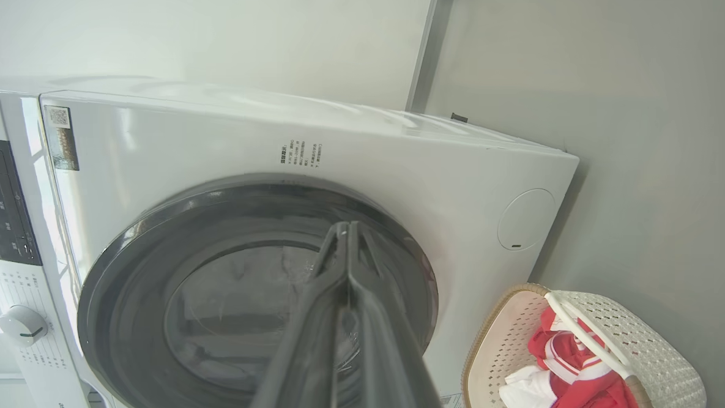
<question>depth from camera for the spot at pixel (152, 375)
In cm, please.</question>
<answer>42.0 centimeters</answer>
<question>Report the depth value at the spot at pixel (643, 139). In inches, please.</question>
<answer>16.3 inches</answer>
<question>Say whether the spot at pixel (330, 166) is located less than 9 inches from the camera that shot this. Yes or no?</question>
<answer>no</answer>
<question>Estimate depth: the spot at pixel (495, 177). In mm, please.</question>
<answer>452 millimeters</answer>
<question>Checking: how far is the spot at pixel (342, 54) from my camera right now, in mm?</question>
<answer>907 millimeters</answer>
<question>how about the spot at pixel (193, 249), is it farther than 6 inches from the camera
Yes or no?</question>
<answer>yes</answer>
